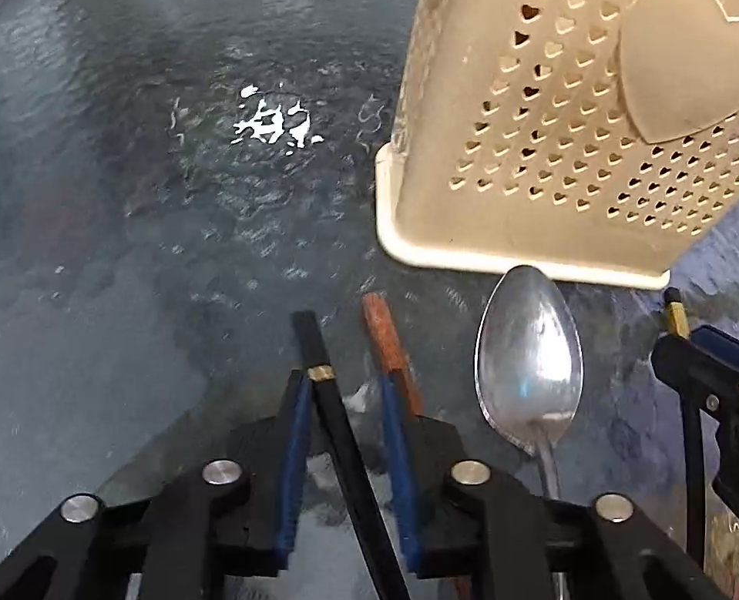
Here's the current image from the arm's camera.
1. i need the depth for the spot at pixel (199,130)
In cm, please. Format: JSON
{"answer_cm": 18.5}
2. i need the depth for the spot at pixel (604,162)
In cm, please. Format: JSON
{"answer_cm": 12.2}
3. i need the depth for the spot at pixel (112,491)
In cm, please. Format: JSON
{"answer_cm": 10.7}
